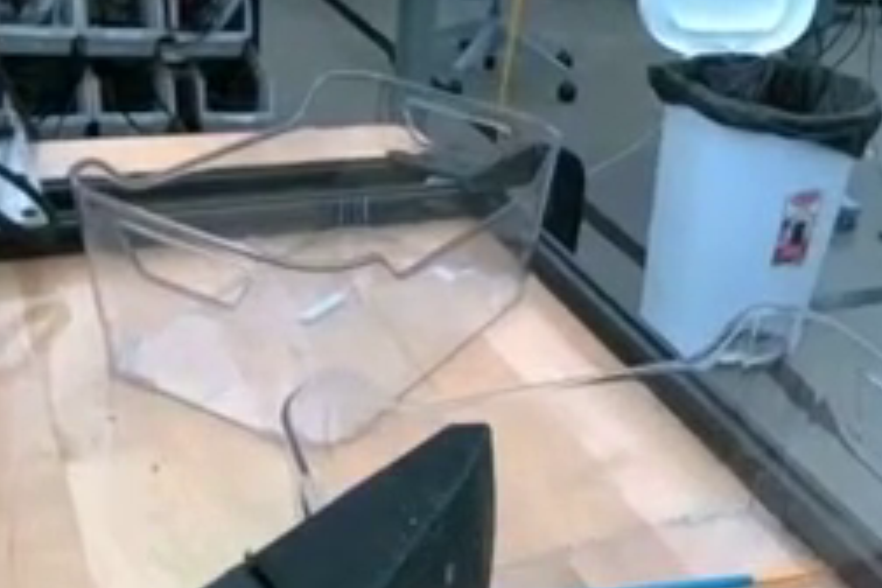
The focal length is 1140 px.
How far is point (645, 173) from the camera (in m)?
3.24
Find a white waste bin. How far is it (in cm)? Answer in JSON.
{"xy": [771, 124], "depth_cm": 210.9}
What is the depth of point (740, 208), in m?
2.20
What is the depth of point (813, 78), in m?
2.35
